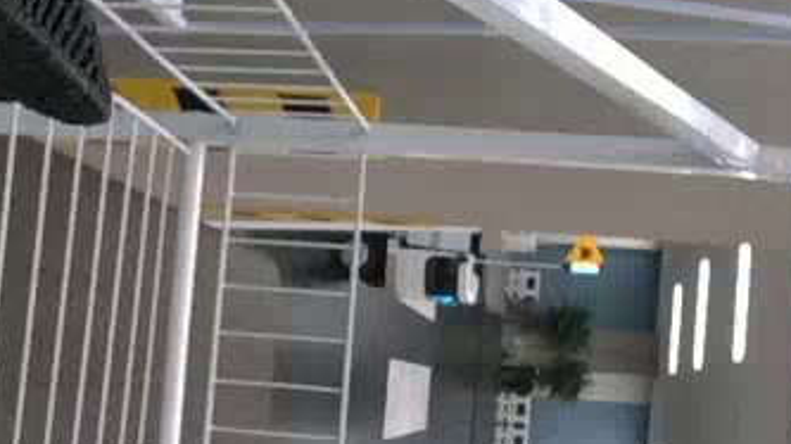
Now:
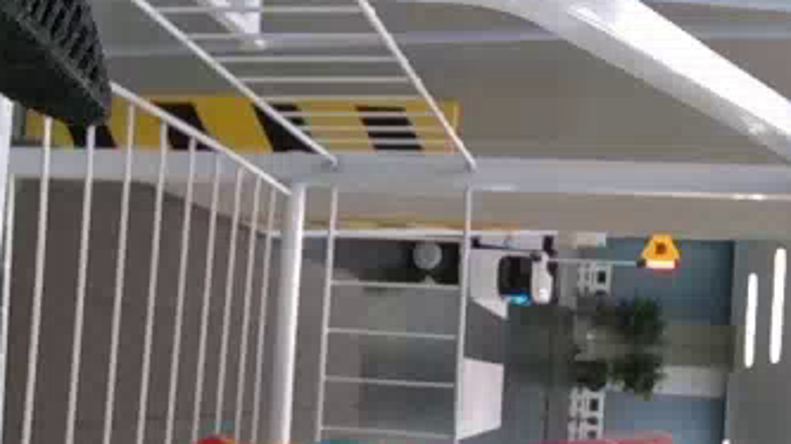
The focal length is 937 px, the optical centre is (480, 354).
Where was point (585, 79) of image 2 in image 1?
[501, 77]
